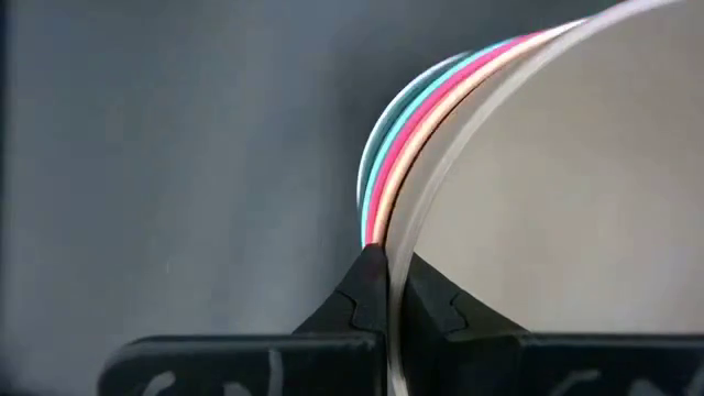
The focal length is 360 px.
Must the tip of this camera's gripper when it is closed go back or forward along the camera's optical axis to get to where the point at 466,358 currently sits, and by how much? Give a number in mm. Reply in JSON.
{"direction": "back", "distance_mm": 60}

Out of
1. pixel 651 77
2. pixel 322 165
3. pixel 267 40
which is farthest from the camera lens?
pixel 322 165

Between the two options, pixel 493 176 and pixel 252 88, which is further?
pixel 252 88

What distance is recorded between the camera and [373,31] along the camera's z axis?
0.243 m

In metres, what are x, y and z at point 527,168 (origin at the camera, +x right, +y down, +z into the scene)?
(0.060, -0.011, 0.123)

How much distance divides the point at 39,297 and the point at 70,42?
0.220 m

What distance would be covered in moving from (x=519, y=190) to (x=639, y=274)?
0.062m

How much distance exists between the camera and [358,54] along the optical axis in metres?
0.248

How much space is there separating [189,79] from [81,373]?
0.989 feet

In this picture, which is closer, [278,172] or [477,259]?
[477,259]

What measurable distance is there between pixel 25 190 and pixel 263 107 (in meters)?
0.203

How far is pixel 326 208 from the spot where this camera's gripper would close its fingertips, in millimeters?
178

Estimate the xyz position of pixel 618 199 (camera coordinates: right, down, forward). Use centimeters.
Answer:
(9.8, -0.1, 13.0)

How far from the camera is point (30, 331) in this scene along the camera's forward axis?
1.052 feet

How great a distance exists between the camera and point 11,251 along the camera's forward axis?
0.965 ft

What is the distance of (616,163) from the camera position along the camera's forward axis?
12.6cm

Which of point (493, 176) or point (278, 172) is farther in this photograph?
point (278, 172)

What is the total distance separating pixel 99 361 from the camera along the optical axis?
332 millimetres

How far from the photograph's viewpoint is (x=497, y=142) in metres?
0.116

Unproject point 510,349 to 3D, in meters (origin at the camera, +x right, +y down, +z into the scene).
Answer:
(0.017, 0.016, 0.038)

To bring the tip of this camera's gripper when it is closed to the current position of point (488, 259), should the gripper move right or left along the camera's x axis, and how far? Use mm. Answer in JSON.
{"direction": "right", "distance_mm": 39}

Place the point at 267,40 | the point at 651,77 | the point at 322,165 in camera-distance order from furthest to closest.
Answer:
the point at 322,165
the point at 267,40
the point at 651,77

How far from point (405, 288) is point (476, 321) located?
0.073 feet

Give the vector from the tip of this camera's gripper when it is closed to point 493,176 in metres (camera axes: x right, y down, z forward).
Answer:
(0.037, -0.028, 0.012)

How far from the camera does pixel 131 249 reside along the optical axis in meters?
0.295

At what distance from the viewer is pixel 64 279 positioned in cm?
30.4

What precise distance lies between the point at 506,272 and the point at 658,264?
0.061 m
